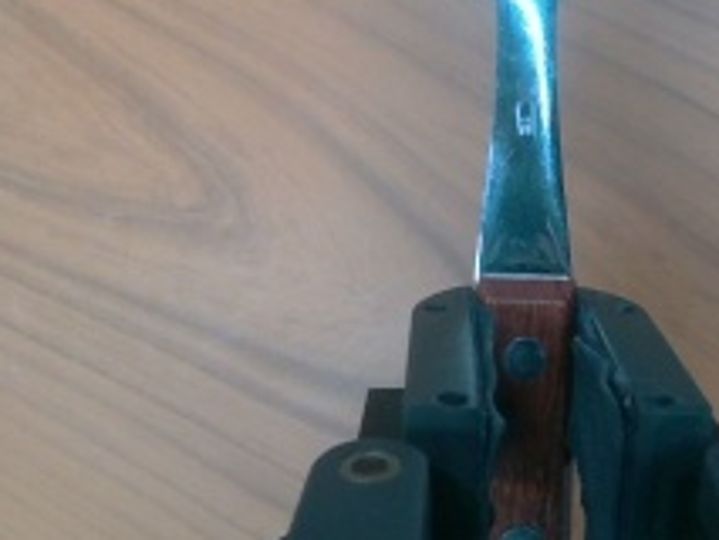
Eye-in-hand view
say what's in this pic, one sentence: A dark gripper holds a utensil by its reddish-brown wooden handle, with its shiny metal part running out of frame at the top, over a light brown wood-grain surface.
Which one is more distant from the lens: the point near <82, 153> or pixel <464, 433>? The point near <82, 153>.
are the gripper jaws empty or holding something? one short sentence The jaws are holding something.
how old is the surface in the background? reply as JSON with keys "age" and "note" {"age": null, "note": "can't tell the surface's age from a photo"}
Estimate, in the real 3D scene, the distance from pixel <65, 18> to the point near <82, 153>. 30 mm.
